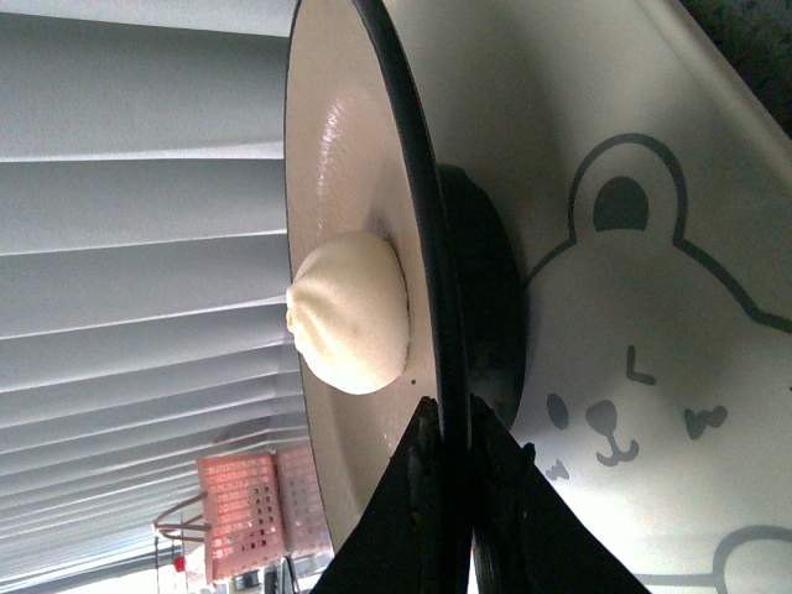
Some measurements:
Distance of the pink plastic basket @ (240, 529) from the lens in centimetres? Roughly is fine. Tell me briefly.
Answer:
I'd say 107 centimeters.
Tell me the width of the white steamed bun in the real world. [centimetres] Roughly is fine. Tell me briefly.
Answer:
roughly 4 centimeters
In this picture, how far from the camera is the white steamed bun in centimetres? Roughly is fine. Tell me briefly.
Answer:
Approximately 15 centimeters.
